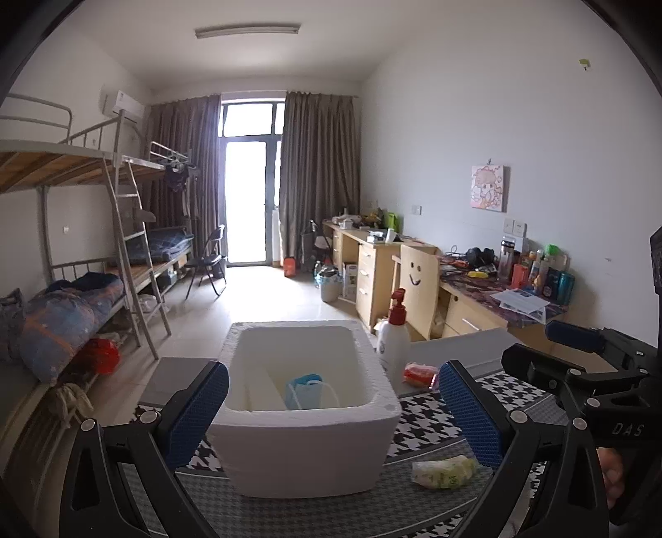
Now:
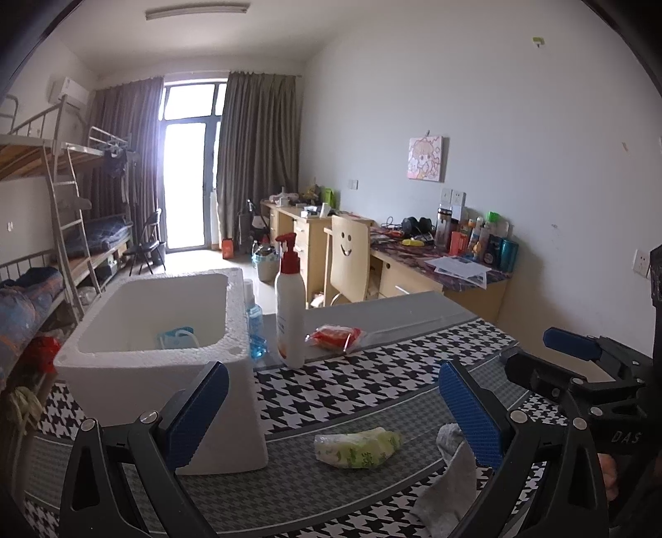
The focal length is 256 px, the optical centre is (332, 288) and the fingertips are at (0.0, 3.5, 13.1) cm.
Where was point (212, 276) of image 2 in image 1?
[336, 329]
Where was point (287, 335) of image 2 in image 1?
[388, 376]
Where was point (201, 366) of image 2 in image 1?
[367, 422]
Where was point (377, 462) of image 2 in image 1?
[460, 483]
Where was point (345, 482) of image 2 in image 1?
[433, 499]
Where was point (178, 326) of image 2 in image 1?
[305, 373]
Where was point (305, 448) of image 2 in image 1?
[401, 473]
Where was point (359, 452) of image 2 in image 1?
[447, 476]
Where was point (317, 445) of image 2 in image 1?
[415, 470]
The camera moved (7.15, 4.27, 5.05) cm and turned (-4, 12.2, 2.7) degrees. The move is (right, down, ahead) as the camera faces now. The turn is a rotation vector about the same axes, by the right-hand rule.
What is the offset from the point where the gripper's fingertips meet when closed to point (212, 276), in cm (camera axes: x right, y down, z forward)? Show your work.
Match in image 1: (336, 329)
Lens distortion: too large to triangulate
Depth by eye ≈ 26.2 cm
Right of the camera ≈ -13.4 cm
Down from the camera ≈ -1.3 cm
From the fingertips = (right, down, depth) - fingertips = (-13.4, -1.3, 26.2) - (0.0, 3.5, 13.1) = (-13.4, -4.8, 13.1) cm
Would closing now pinch that exact spot? no
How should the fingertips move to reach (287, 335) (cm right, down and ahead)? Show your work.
Match in image 1: (388, 376)
Lens distortion: too large to triangulate
Depth by eye ≈ 33.6 cm
Right of the camera ≈ -6.0 cm
Down from the camera ≈ 6.3 cm
From the fingertips = (right, down, depth) - fingertips = (-6.0, 6.3, 33.6) - (0.0, 3.5, 13.1) = (-6.0, 2.8, 20.5) cm
Would closing now pinch that exact spot? no
